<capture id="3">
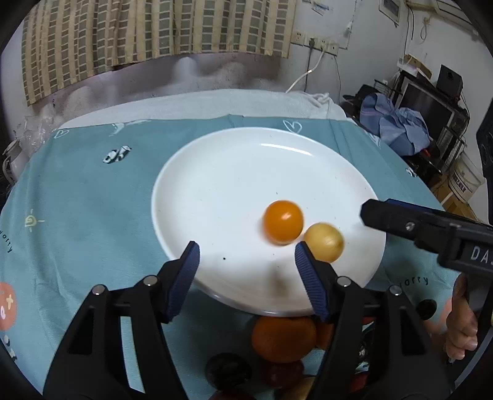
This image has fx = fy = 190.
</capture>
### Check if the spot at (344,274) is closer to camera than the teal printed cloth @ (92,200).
yes

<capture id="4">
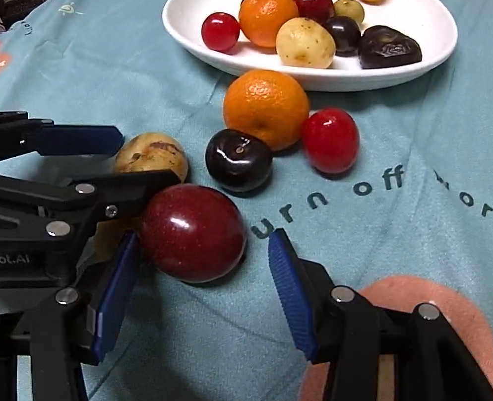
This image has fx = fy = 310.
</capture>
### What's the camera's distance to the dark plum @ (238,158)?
13.5 cm

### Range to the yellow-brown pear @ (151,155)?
13.7 cm

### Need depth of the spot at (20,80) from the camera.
22.7 cm

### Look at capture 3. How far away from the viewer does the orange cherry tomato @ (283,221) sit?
15.3 cm

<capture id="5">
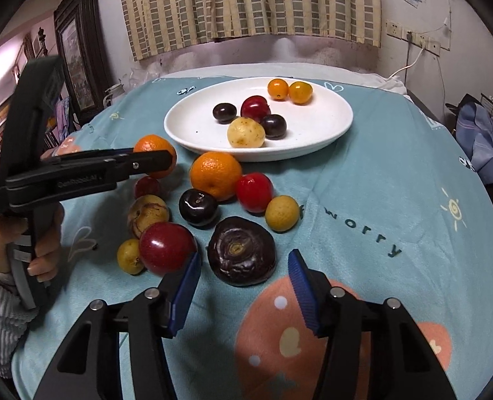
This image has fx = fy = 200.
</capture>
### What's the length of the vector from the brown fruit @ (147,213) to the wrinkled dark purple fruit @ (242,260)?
8.7 cm

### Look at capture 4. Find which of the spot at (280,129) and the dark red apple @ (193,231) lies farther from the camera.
the spot at (280,129)

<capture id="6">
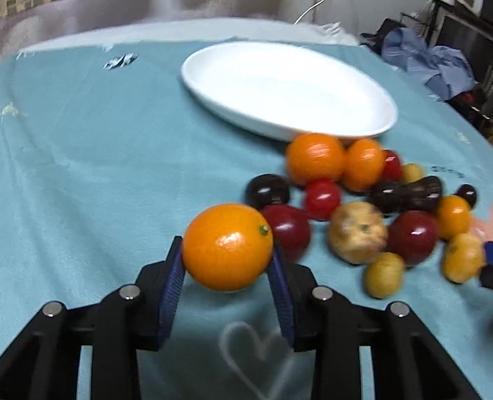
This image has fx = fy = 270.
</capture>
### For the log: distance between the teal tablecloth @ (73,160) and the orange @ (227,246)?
17.5 cm

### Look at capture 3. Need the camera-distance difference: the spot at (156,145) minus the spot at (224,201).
6.4 cm

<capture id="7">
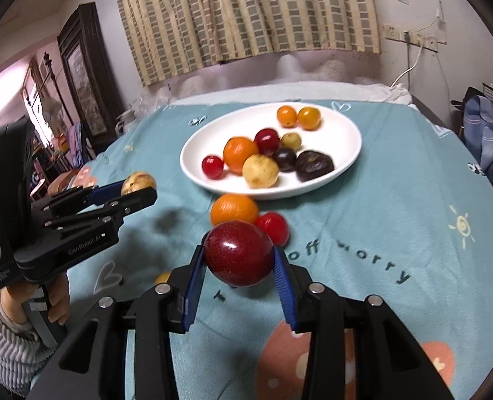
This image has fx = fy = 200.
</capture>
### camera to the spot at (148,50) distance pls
91.8 cm

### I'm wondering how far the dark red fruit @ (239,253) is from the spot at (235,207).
7.1 cm

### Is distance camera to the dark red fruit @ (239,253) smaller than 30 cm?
yes

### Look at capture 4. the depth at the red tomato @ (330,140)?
13.8 cm

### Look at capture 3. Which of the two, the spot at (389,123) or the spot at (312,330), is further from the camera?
the spot at (389,123)

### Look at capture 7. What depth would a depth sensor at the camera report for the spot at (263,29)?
68.5 cm

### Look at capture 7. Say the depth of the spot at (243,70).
97.7 cm

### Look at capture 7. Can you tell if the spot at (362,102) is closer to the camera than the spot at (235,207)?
no

